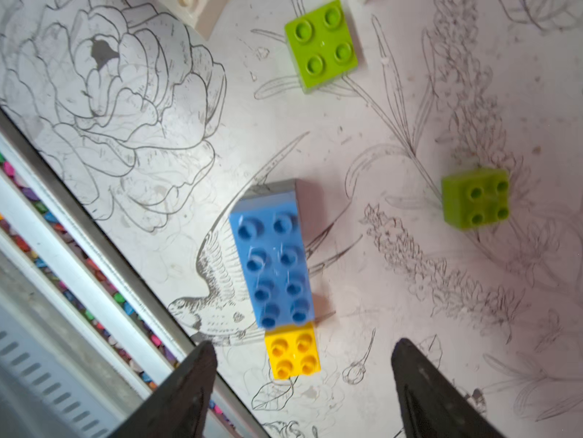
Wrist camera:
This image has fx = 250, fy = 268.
measured depth of point (57, 313) - 198 mm
lens-to-point (146, 390) distance - 220 mm
camera distance difference point (326, 410) vs point (548, 19) - 86 mm
nearer item, point (47, 26) vs point (45, 272) - Point (47, 26)
distance camera to point (450, 103) - 153 mm
d(point (548, 19), point (326, 410)) - 313 mm
